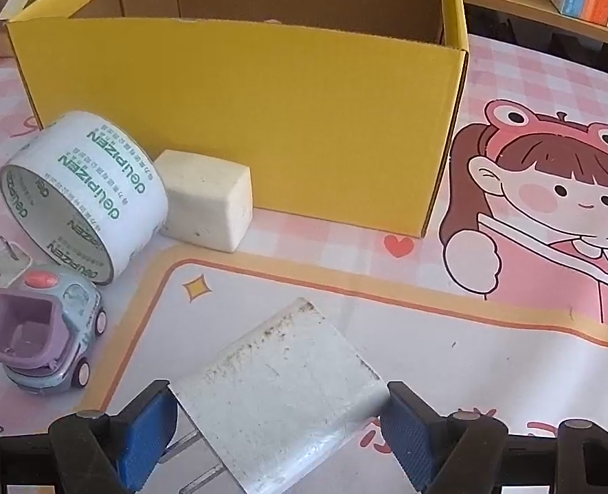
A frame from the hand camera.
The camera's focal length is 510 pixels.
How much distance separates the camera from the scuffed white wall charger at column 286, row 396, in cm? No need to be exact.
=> about 13cm
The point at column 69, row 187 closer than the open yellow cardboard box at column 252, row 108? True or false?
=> true
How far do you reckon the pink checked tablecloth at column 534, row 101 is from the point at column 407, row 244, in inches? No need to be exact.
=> about 9in
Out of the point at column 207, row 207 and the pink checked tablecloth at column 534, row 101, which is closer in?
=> the point at column 207, row 207
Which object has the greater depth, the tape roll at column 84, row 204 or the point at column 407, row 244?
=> the point at column 407, row 244
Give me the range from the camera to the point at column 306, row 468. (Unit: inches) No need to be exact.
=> about 5in
